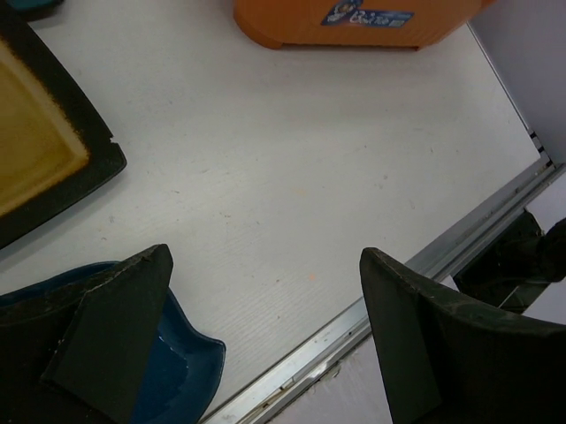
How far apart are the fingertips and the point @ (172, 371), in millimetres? The distance separating the point @ (172, 371) from the fingertips is 205 millimeters.
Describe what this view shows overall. Two dark gripper fingers reach in from the bottom over a pale, mostly empty surface. A dark-edged object with a yellowish-brown inside is at the left, a blue dish-like object is at the lower left, and part of an orange item with a blue marking is at the top. A metallic strip runs along the surface's edge on the right, with something black beyond it.
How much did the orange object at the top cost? The photo can't tell us that.
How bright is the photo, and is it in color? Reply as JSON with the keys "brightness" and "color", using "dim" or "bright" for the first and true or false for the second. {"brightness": "dim", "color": true}
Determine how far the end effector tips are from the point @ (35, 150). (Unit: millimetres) From the fingertips, the distance to the point @ (35, 150) comes to 267 millimeters.
